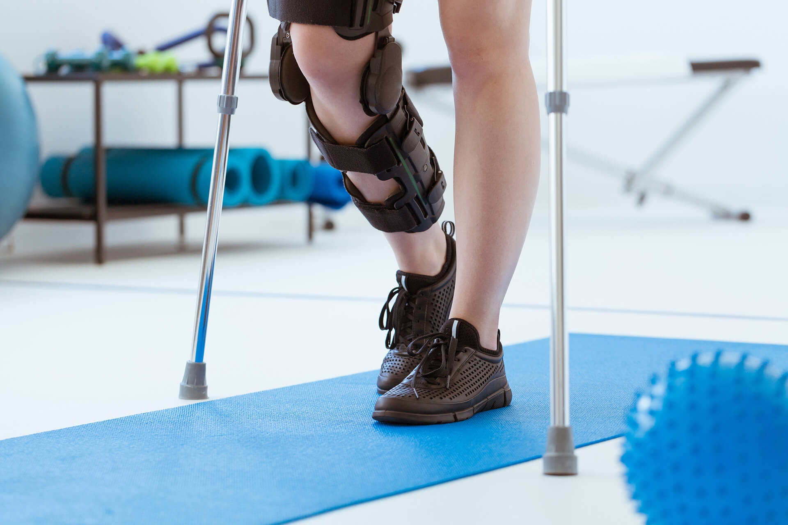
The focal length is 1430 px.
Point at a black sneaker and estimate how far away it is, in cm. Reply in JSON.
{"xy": [415, 313], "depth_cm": 188.4}
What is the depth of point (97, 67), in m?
3.442
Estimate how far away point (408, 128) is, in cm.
174.7
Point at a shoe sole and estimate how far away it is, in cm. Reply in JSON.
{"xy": [447, 416], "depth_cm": 170.1}
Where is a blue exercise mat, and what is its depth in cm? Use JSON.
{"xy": [149, 176], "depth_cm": 359.2}
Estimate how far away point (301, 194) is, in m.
3.833
